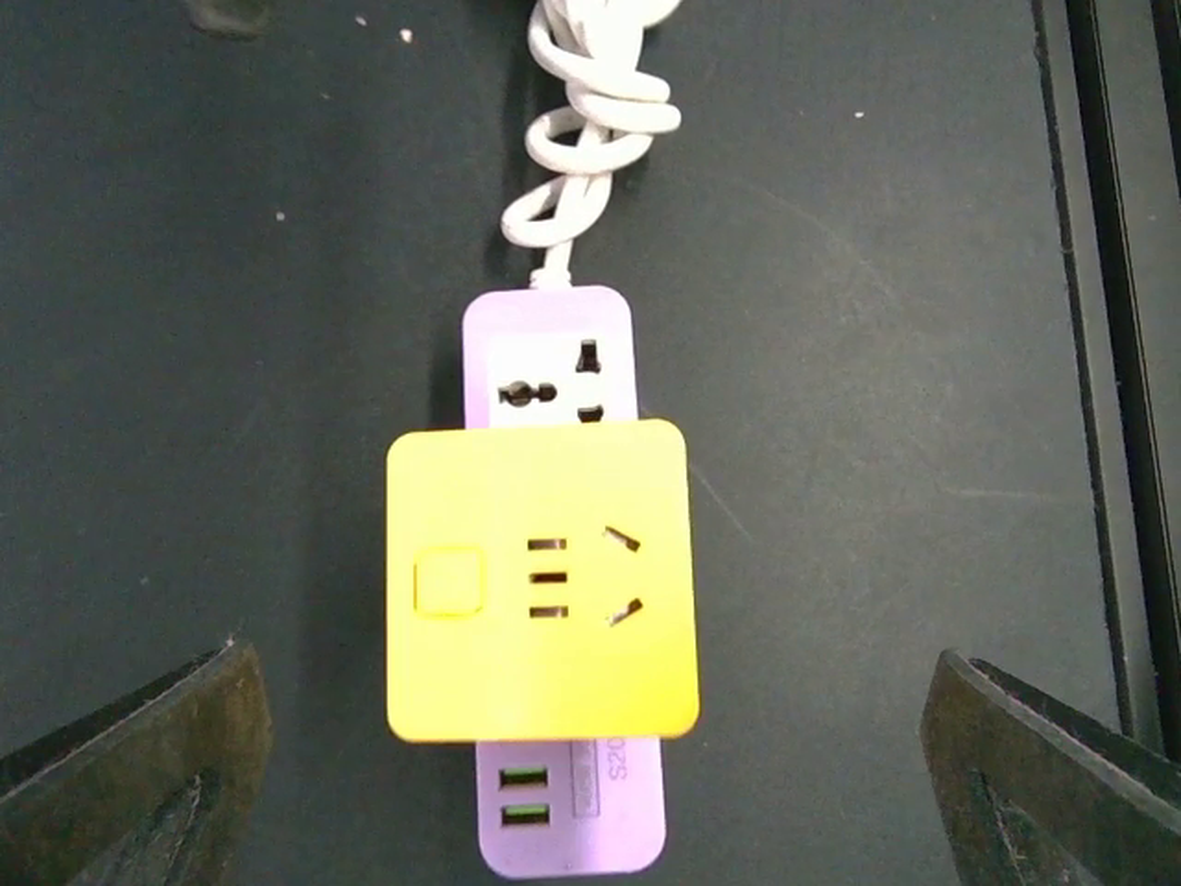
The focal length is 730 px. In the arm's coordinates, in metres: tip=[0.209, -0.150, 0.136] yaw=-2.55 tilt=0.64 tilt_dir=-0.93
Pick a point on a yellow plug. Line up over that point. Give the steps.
Yellow plug: pixel (539, 582)
Going straight down, the gripper lands at: (605, 667)
Error right in the picture ≈ -0.012 m
Error up in the picture ≈ 0.016 m
Picture right, in the arm's axes = (cos(yaw), sin(yaw)) = (cos(-2.55), sin(-2.55)) = (-0.830, -0.558)
Picture up, in the arm's axes = (-sin(yaw), cos(yaw)) = (0.558, -0.830)
Move = error right × picture right + error up × picture up = -0.012 × (-0.830, -0.558) + 0.016 × (0.558, -0.830) = (0.019, -0.007) m
Goal = tip + move = (0.209, -0.150) + (0.019, -0.007) = (0.228, -0.157) m
Length of the move = √(0.019² + (-0.007)²) = 0.02025 m
Lined up before the move (within 0.02 m)? 0.02025 ≥ 0.02, so no
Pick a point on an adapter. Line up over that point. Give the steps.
Adapter: pixel (563, 807)
Going straight down, the gripper lands at: (605, 667)
Error right in the picture ≈ -0.012 m
Error up in the picture ≈ -0.041 m
Picture right, in the arm's axes = (cos(yaw), sin(yaw)) = (cos(-2.55), sin(-2.55)) = (-0.830, -0.558)
Picture up, in the arm's axes = (-sin(yaw), cos(yaw)) = (0.558, -0.830)
Move = error right × picture right + error up × picture up = -0.012 × (-0.830, -0.558) + (-0.041) × (0.558, -0.830) = (-0.013, 0.041) m
Goal = tip + move = (0.209, -0.150) + (-0.013, 0.041) = (0.196, -0.109) m
Length of the move = √((-0.013)² + 0.041²) = 0.043 m
Lined up before the move (within 0.02 m)? 0.043 ≥ 0.02, so no
